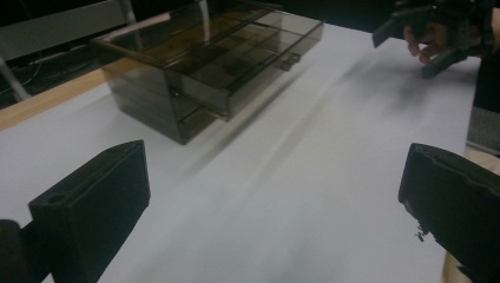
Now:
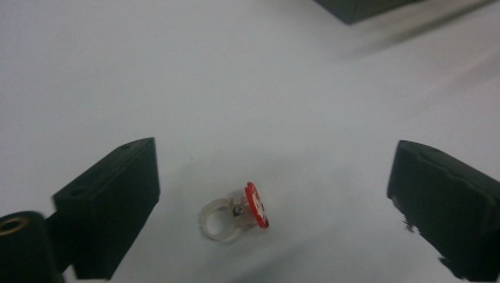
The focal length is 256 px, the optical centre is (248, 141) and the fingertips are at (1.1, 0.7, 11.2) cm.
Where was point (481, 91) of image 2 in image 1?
[282, 171]
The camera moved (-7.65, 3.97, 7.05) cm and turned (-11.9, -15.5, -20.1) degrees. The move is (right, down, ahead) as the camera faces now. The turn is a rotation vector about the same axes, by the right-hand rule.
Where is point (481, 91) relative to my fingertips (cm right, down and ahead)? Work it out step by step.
Same point in image 1: (282, 171)
Lens distortion: small
With the camera's turn undone = (282, 171) rotated by (11.9, 15.5, 20.1) degrees = (351, 142)
Disparity in x = 351 - 481 = -130 px
Pixels from centre = 351 - 248 = 103 px
Depth = (focal length × move right - pixels from centre × move ahead) / disparity = (256 × (-7.65) - 103 × 7.05) / (-130) = (-1958.4 - 726.15) / (-130) = -2684.55 / (-130) = 20.7 cm
Right of the camera ≈ 19.0 cm
Down from the camera ≈ -4.1 cm
From the fingertips = (right, down, depth) - fingertips = (19.0, -4.1, 20.7) - (1.1, 0.7, 11.2) = (17.9, -4.8, 9.5) cm
Would the fingertips close on that exact spot? no
